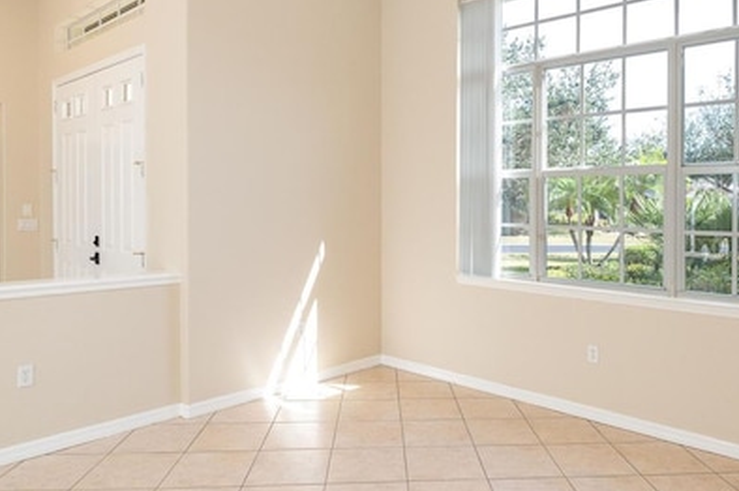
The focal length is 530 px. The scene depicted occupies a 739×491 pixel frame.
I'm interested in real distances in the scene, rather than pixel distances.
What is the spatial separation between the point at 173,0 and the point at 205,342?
89.3 inches

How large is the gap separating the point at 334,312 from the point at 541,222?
182 centimetres

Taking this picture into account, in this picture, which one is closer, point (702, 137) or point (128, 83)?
point (702, 137)

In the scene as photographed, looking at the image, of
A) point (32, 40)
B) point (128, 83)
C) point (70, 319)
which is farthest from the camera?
point (32, 40)

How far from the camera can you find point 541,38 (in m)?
3.67

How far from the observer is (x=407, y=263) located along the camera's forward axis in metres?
4.58

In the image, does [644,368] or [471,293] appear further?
[471,293]

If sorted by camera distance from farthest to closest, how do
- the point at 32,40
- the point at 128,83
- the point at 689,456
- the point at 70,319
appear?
the point at 32,40 → the point at 128,83 → the point at 70,319 → the point at 689,456

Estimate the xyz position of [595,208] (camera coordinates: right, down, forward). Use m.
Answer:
(1.55, -0.25, 3.48)

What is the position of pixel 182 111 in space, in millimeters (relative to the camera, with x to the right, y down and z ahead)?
(-1189, -881, 3555)

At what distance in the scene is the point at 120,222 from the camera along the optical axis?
14.0 ft

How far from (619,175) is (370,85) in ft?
7.45

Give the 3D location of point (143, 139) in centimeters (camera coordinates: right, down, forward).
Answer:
(-157, -77, 393)

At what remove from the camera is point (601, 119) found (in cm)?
339

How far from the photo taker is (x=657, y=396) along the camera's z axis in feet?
10.2

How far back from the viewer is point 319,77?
422 cm

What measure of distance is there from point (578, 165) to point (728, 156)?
937mm

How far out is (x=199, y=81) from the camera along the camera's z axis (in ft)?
11.7

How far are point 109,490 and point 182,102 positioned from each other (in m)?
2.22

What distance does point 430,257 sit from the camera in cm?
439

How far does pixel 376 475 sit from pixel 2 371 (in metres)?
2.09

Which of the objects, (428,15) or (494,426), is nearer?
(494,426)

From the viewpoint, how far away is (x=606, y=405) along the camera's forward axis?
3.37 metres
